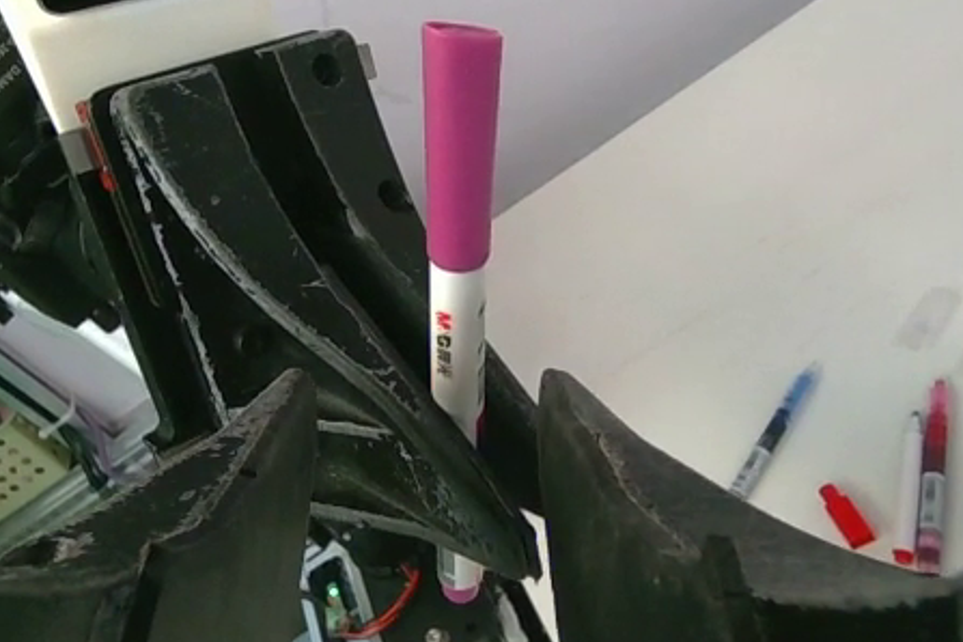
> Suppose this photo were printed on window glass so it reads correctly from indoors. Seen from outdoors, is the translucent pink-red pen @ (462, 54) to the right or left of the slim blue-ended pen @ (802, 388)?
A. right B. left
A.
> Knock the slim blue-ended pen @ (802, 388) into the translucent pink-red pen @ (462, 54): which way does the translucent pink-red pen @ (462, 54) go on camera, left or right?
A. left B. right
A.
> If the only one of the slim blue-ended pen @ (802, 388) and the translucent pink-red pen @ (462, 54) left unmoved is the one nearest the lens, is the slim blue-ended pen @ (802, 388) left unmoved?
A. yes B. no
B.
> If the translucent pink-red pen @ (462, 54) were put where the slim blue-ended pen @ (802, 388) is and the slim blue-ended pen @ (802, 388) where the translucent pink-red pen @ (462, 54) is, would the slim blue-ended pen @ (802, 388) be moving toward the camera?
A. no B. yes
B.
